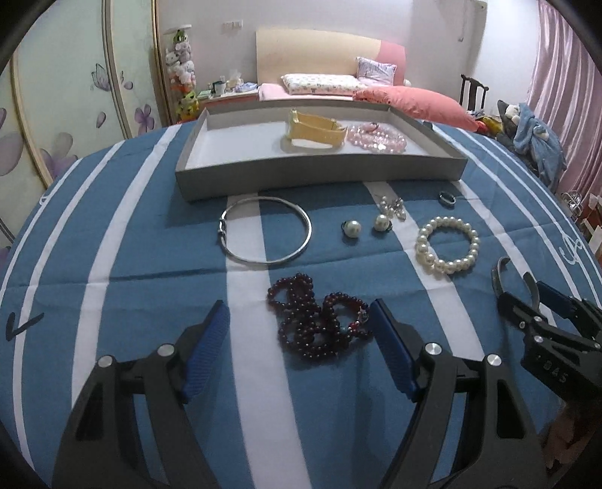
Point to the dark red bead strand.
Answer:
[318,321]

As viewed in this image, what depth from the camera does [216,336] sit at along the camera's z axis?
0.097m

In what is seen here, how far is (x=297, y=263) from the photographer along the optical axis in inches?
6.14

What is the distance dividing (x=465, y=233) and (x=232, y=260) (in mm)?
210

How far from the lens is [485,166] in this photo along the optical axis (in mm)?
300

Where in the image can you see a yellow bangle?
(316, 128)

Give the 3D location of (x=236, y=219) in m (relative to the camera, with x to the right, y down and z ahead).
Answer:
(-0.051, -0.021, 0.181)

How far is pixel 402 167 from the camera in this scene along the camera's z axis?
8.37 inches

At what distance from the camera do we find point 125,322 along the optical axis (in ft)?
0.383

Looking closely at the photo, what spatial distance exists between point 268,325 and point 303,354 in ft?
0.085

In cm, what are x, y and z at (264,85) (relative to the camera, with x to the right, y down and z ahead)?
(-30.6, -138.6, 164.0)

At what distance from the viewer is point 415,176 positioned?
225mm

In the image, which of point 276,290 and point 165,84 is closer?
point 276,290

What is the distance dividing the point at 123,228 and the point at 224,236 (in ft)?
0.362

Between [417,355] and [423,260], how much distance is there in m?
0.108

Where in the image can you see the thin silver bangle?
(266, 231)

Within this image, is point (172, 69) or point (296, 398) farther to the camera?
point (172, 69)

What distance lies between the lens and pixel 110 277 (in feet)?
0.452

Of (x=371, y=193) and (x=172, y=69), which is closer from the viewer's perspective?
(x=371, y=193)

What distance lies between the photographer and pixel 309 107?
32.9 centimetres
